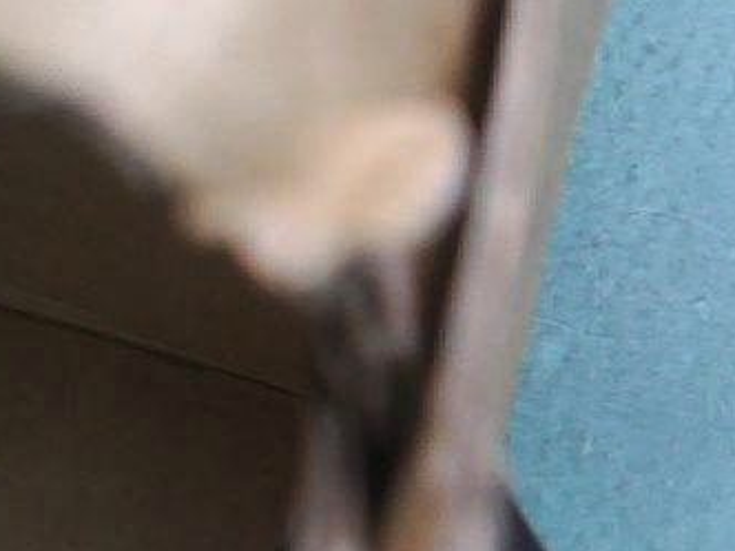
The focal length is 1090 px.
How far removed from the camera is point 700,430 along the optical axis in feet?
0.784

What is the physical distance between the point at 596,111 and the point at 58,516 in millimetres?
162

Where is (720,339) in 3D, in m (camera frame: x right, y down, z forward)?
(0.080, 0.015, 0.248)

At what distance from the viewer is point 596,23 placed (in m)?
0.290

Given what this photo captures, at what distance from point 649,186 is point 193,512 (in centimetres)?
13.3

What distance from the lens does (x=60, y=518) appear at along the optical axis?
0.240 metres

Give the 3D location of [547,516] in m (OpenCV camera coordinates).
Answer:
(0.038, 0.051, 0.233)

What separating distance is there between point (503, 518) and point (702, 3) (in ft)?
0.726

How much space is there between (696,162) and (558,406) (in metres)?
0.074

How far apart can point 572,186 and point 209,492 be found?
11.4cm

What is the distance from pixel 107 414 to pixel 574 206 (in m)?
0.121

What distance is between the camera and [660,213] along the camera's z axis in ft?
0.866

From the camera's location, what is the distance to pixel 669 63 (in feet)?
0.930

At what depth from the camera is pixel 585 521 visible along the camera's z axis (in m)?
0.232

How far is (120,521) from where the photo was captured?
239mm

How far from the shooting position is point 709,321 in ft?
0.820

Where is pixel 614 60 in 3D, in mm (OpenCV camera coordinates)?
(65, -56, 285)

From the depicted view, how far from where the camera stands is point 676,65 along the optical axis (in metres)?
0.283
